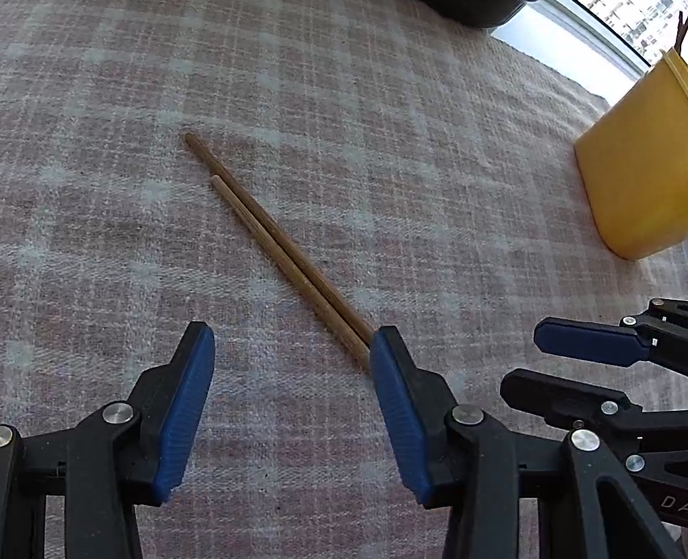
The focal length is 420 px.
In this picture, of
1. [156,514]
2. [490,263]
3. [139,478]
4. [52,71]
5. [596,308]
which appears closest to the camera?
[139,478]

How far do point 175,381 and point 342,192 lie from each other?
13.8 cm

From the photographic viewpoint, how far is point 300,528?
148 mm

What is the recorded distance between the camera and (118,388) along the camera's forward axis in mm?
135

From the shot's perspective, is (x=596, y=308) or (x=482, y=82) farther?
(x=482, y=82)

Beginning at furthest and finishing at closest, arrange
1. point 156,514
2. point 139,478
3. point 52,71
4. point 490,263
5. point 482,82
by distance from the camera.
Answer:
point 482,82, point 490,263, point 52,71, point 156,514, point 139,478

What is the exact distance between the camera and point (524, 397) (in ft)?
0.508

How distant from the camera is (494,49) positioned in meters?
0.333

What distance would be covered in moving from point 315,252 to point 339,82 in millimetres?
113

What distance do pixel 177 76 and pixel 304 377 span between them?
161 millimetres

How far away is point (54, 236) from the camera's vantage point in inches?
5.42

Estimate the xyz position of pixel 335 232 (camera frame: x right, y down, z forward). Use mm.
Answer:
(-4, -22, 195)

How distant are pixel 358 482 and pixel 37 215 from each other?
17.6 centimetres

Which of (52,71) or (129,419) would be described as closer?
(129,419)

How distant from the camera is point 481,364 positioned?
0.210 metres

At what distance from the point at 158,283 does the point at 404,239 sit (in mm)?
122

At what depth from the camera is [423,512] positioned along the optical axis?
0.565 ft

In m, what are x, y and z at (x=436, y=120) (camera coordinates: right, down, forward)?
(0.063, -0.102, 0.255)

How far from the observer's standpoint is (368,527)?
16.0 centimetres

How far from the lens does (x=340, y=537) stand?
0.153 m

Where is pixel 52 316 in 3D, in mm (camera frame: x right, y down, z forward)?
(-109, 17, 129)

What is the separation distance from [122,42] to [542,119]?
0.335 metres

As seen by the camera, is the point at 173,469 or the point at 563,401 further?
the point at 563,401
